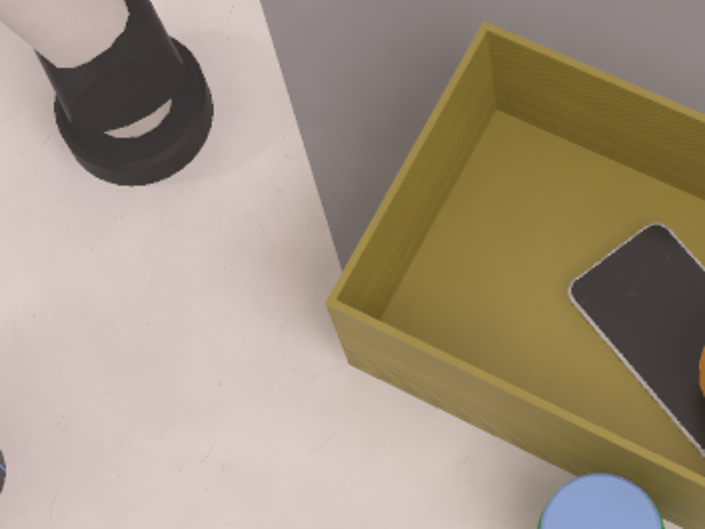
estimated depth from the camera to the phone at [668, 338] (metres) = 1.3
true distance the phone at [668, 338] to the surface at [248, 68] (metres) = 0.3
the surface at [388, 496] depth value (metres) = 1.3
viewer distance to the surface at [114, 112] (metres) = 1.3
